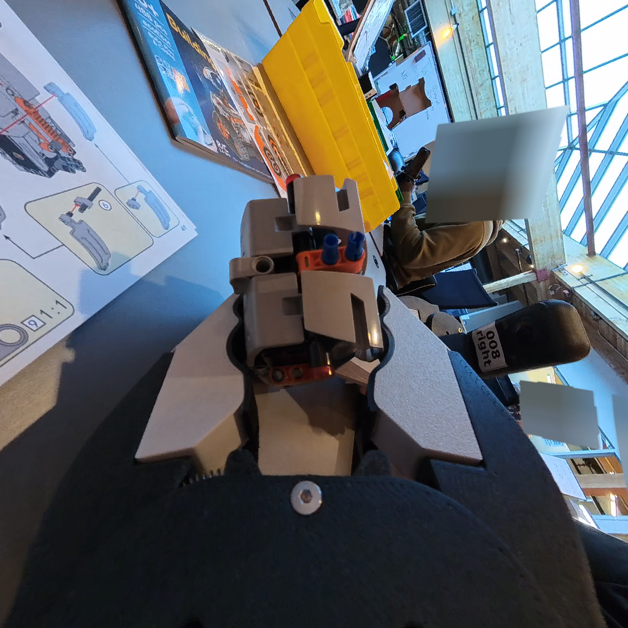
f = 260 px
**Question:** Is it the case that the grey brick-built model at pixel (299, 288) is closer to the camera than the point at (293, 511)?
**Answer:** No

**Question:** Compare the point at (183, 26) with the point at (391, 109): which one is closer to the camera? Use a full sentence.
**Answer:** Between the point at (183, 26) and the point at (391, 109), the one that comes first in depth is the point at (183, 26).

**Question:** How far is the grey brick-built model at pixel (299, 288) to the point at (71, 283) (inches)? Roughly is fine. Use a full sentence.
**Answer:** distance from the grey brick-built model at pixel (299, 288) to the point at (71, 283) is roughly 4 inches

**Question:** what is distance of the point at (71, 283) to the camera
Give it in inches. Roughly is fine. Use a full sentence.
**Answer:** The photo places the point at (71, 283) at a depth of 4 inches.

**Question:** Please tell me the depth of the point at (370, 182) as seen from the camera. Give it in inches. Roughly is fine. Use a full sentence.
**Answer:** The estimated depth of the point at (370, 182) from the camera is 16 inches.

